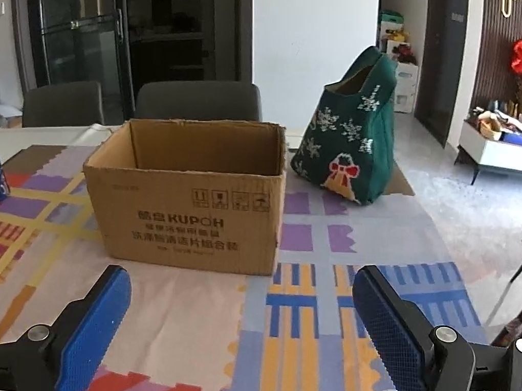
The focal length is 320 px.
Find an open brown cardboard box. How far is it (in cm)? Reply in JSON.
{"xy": [189, 215], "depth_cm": 34.1}
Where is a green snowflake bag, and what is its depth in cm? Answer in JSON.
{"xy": [355, 134], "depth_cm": 46.9}
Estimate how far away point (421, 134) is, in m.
2.762
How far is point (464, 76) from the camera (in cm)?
204.5
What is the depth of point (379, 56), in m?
0.464
